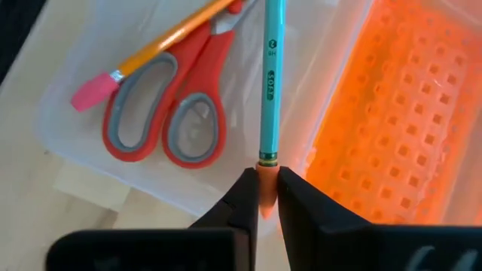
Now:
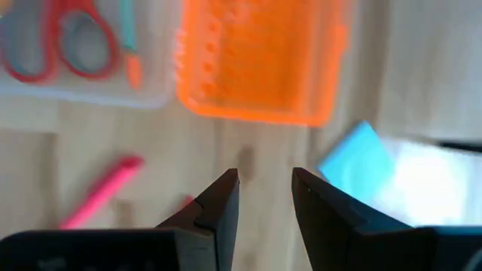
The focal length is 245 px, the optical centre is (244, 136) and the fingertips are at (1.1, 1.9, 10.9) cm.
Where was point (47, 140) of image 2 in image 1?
[103, 216]
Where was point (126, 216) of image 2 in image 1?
out of view
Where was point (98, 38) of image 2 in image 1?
[210, 125]
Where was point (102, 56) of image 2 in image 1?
[207, 146]
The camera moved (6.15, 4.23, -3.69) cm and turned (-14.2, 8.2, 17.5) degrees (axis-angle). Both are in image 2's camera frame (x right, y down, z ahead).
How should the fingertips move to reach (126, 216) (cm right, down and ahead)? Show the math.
Match in image 1: out of view, so can't triangulate
Depth ≈ 21.4 cm
Right of the camera = (x − centre x) × depth / focal length = (126 − 244) × 21.4 / 245 = -10.3 cm
Down from the camera = (y − centre y) × depth / focal length = (216 − 136) × 21.4 / 245 = 7.0 cm
From the fingertips = (right, down, depth) − fingertips = (-10.3, 7.0, 21.4) − (1.1, 1.9, 10.9) = (-11.4, 5.1, 10.5) cm
Between the fingers? no
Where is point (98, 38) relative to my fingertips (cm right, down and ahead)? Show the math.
Match in image 1: (210, 125)
Lens distortion: small
Without the rotation = (210, 125) rotated by (14.2, -8.2, -17.5) degrees = (160, 79)
Disparity in x = 160 − 98 = 62 px
Pixels from centre = 160 − 244 = -84 px
Depth = (focal length × move right − pixels from centre × move ahead) / disparity = (245 × 6.15 − (-84) × (-3.69)) / 62 = (1506.75 − 309.96) / 62 = 1196.79 / 62 = 19.3 cm
Right of the camera ≈ -11.7 cm
Down from the camera ≈ -7.9 cm
From the fingertips = (right, down, depth) − fingertips = (-11.7, -7.9, 19.3) − (1.1, 1.9, 10.9) = (-12.8, -9.8, 8.4) cm
Between the fingers? no
